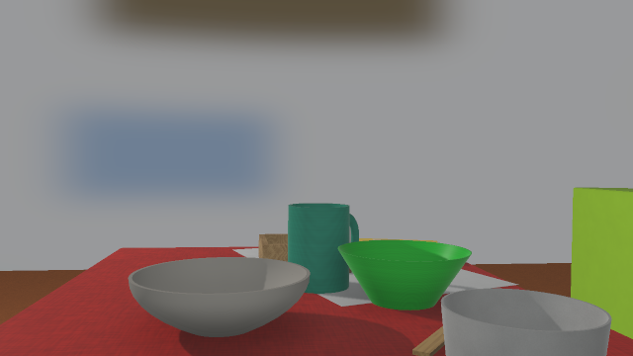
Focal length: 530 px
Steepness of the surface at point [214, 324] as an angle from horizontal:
40°
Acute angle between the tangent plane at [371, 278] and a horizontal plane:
57°
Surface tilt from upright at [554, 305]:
6°
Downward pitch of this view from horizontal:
1°
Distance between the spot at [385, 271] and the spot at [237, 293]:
6 inches
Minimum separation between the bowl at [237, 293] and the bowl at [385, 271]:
2 inches
